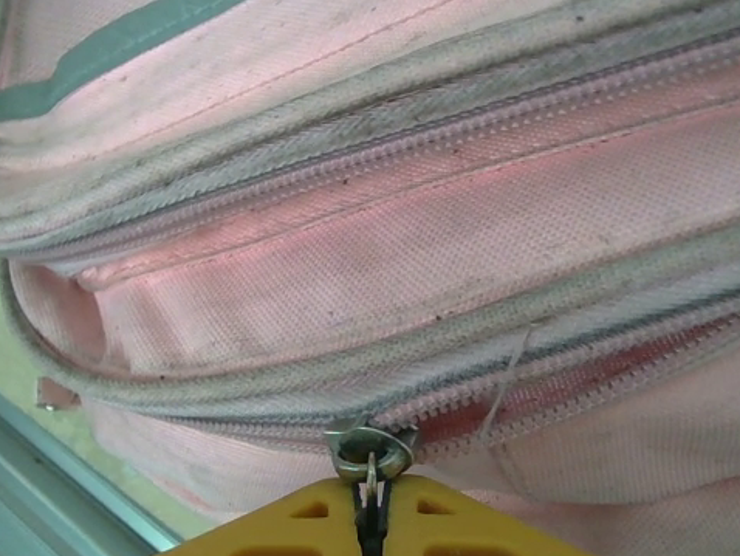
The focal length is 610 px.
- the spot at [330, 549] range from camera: 69 mm.
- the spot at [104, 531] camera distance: 272 mm.
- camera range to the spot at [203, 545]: 70 mm.
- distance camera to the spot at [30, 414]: 295 mm.
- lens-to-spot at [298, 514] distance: 78 mm.
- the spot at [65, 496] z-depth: 284 mm.
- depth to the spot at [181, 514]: 255 mm.
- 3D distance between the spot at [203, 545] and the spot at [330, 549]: 15 mm.
